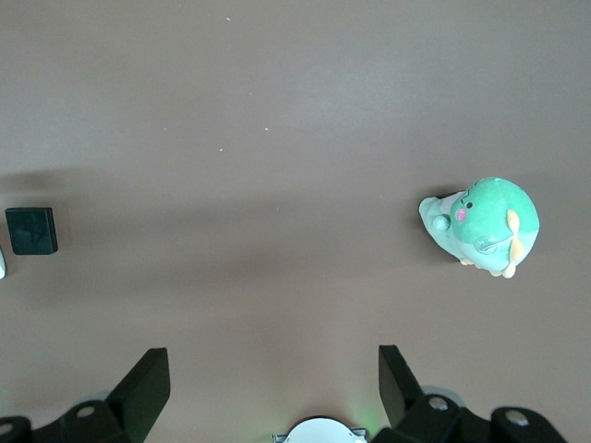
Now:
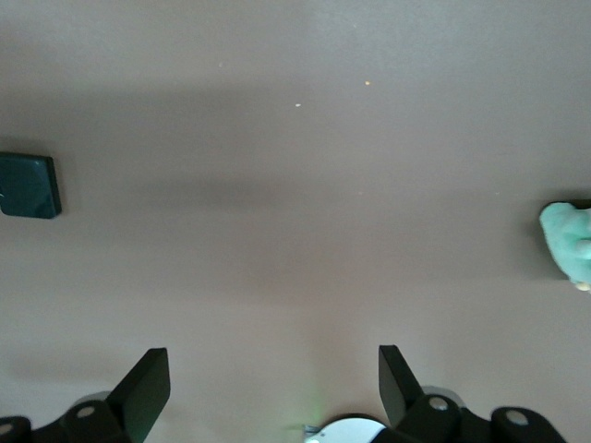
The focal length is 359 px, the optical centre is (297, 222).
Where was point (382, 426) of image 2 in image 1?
[342, 425]
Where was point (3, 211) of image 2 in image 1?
[13, 252]
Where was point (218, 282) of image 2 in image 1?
[180, 296]
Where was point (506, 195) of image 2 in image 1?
[388, 197]
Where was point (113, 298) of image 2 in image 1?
[97, 320]
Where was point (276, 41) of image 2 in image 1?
[200, 110]
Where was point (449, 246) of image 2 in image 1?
[356, 244]
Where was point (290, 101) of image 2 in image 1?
[215, 147]
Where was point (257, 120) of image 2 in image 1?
[194, 164]
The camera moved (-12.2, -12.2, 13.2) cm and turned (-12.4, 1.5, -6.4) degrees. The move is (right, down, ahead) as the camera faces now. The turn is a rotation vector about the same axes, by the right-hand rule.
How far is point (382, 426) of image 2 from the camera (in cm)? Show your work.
Same point in image 1: (342, 425)
Lens distortion: small
Corrected for the turn = (342, 425) rotated by (12.4, -1.5, 6.4) degrees = (312, 335)
Disparity in y = 335 − 426 = -91 px
Pixels from centre = 335 − 222 = 113 px
Depth = (focal length × move down − pixels from centre × move ahead) ÷ disparity = (359 × (-12.2) − 113 × 13.2) ÷ (-91) = (-4379.8 − 1491.6) ÷ (-91) = -5871.4 ÷ (-91) = 64.5 cm
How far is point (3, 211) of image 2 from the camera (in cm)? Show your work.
Same point in image 1: (13, 252)
Lens distortion: small
Corrected for the turn = (13, 252) rotated by (12.4, -1.5, 6.4) degrees = (-4, 140)
Disparity in y = 140 − 211 = -71 px
Pixels from centre = 140 − 222 = -82 px
Depth = (focal length × move down − pixels from centre × move ahead) ÷ disparity = (359 × (-12.2) − (-82) × 13.2) ÷ (-71) = (-4379.8 − (-1082.4)) ÷ (-71) = -3297.4 ÷ (-71) = 46.4 cm
